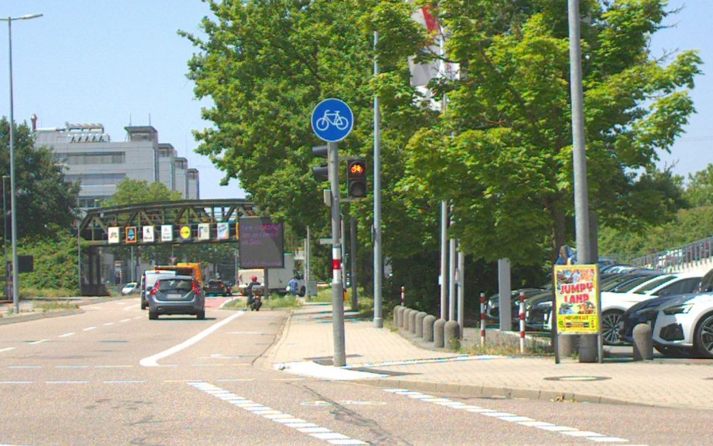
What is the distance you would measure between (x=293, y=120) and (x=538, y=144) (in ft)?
106

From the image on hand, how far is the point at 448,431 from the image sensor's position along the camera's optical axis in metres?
19.6

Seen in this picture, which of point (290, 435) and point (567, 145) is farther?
point (567, 145)

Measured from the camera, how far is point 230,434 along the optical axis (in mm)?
19479

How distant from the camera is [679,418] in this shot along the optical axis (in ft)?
70.7

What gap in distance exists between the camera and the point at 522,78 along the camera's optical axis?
110 feet

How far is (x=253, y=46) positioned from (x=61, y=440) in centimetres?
4974

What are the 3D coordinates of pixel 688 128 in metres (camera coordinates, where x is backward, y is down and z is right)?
(-32.53, -1.29, 4.58)

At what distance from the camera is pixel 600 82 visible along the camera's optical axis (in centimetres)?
3022

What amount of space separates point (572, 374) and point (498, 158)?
6016 mm

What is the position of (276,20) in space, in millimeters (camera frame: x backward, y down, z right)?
(-65380, -5582, -2231)

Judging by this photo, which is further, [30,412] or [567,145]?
[567,145]

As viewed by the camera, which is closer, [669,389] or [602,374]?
[669,389]

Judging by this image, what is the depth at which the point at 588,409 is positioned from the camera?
22971mm

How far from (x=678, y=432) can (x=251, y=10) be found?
47.9m

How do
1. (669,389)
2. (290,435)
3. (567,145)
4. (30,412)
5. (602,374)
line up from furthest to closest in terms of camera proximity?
1. (567,145)
2. (602,374)
3. (669,389)
4. (30,412)
5. (290,435)

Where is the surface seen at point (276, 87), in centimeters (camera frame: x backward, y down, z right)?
(-6537, -376, -222)

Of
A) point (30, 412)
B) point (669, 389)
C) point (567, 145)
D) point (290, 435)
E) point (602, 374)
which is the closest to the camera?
point (290, 435)

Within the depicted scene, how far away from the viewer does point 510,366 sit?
96.7ft

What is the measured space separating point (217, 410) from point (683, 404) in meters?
4.77

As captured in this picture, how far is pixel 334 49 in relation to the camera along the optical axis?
6588cm

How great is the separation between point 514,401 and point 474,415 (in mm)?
2906

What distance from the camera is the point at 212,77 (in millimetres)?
79268
